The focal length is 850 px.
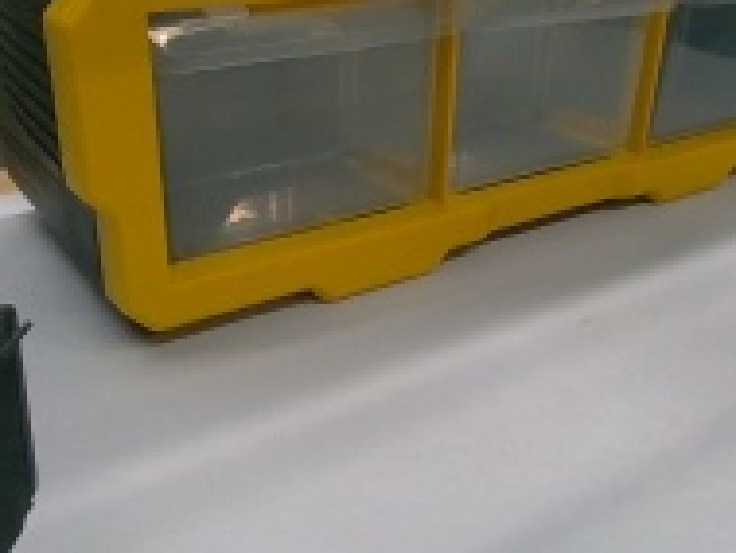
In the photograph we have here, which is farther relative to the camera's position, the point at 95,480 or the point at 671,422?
the point at 671,422

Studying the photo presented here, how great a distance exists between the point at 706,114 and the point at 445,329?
0.22 metres

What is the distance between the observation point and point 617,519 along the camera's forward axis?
0.22 meters

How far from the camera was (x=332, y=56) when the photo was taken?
291 mm

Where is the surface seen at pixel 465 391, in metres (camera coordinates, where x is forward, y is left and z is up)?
(0.266, -0.030, -0.036)

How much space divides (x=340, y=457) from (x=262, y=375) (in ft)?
0.16

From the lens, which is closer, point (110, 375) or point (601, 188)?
point (110, 375)

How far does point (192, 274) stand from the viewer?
278 mm

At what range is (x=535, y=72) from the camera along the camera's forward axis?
0.35 metres

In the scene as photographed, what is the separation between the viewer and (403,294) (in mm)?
321

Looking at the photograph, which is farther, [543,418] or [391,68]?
[391,68]

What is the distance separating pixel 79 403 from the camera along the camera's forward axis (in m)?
0.25

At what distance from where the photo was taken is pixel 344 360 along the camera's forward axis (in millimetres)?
279

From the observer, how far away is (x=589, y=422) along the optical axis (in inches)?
9.93

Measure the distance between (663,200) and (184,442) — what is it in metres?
0.27

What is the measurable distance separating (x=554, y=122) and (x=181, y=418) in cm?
21.2

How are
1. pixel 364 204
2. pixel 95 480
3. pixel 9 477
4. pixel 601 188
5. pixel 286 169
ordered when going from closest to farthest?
pixel 9 477 → pixel 95 480 → pixel 286 169 → pixel 364 204 → pixel 601 188

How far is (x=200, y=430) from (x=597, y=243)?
0.664ft

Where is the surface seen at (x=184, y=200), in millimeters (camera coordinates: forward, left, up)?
(278, 61, 25)

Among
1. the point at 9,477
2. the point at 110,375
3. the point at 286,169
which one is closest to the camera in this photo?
the point at 9,477

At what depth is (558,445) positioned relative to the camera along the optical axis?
0.793 ft

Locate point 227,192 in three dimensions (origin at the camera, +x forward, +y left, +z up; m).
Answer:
(0.288, 0.048, 0.029)

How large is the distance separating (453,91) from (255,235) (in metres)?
0.09
